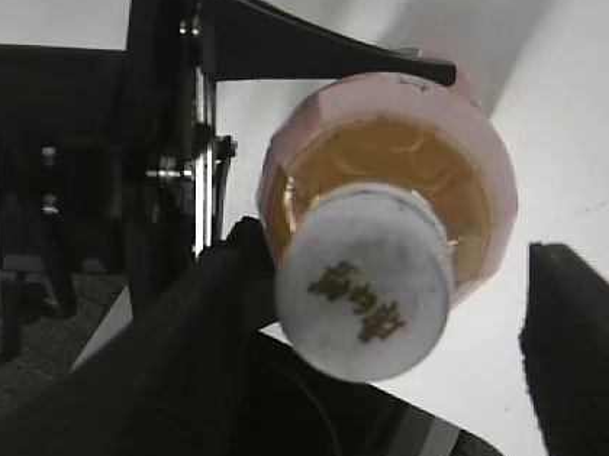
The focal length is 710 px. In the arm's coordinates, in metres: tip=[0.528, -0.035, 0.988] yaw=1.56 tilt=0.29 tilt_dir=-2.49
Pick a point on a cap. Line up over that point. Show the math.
Cap: at (361, 281)
Spot straight below the gripper: (385, 299)
Error right in the picture ≈ -0.002 m
Error up in the picture ≈ 0.006 m
Picture right, in the arm's axes = (cos(yaw), sin(yaw)) = (cos(1.56), sin(1.56)) = (0.011, 1.000)
Picture up, in the arm's axes = (-sin(yaw), cos(yaw)) = (-1.000, 0.011)
Move = error right · picture right + error up · picture up = -0.002 · (0.011, 1.000) + 0.006 · (-1.000, 0.011) = (-0.006, -0.002) m
Goal = tip + move = (0.528, -0.035) + (-0.006, -0.002) = (0.522, -0.037) m
Length of the move = √((-0.006)² + (-0.002)²) = 0.006 m
Lined up already (within 0.02 m)? 0.006 < 0.02, so yes
